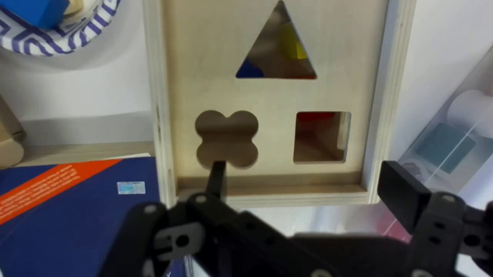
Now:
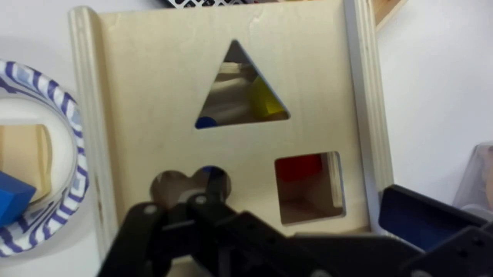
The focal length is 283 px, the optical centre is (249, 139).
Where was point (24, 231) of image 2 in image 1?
[62, 35]
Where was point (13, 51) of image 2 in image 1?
out of view
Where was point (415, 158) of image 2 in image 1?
[436, 38]
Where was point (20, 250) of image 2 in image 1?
[61, 51]
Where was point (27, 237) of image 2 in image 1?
[66, 40]
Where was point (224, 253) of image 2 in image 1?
on the gripper
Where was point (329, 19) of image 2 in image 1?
out of view
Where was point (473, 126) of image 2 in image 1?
out of view
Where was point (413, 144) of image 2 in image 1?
[438, 22]
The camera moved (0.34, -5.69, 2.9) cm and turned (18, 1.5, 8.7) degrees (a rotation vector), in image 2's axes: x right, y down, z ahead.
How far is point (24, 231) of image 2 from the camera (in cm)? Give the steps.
In image 1: (62, 35)
Lens distortion: small
With the camera's turn undone = (62, 35) rotated by (-18, -1.5, -8.7) degrees = (54, 155)
Parallax in y = 155 - 231 = -76 px
Pixels from centre = 155 - 139 = 16 px
Depth = (focal length × move down - pixels from centre × move ahead) / parallax = (283 × (-5.69) - 16 × 2.9) / (-76) = (-1610.27 - 46.4) / (-76) = -1656.67 / (-76) = 21.8 cm
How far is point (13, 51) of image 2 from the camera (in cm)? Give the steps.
In image 1: out of view, so can't triangulate
Depth ≈ 24.4 cm
